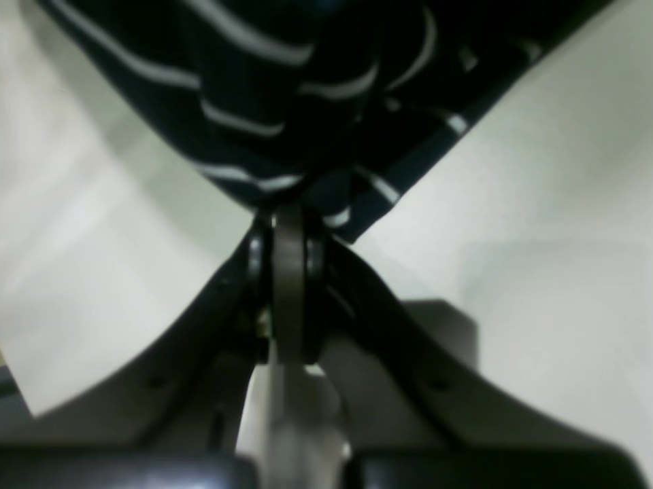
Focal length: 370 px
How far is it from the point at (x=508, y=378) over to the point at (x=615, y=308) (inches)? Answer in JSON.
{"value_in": 1.4}
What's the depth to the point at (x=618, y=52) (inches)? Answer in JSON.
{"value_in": 4.4}
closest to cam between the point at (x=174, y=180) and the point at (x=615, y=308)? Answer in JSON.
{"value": "point at (x=615, y=308)"}
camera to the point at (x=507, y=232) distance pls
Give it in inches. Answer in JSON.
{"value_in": 4.6}
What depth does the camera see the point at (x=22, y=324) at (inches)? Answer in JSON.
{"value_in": 6.0}
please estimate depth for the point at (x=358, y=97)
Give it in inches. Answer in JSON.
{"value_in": 4.5}
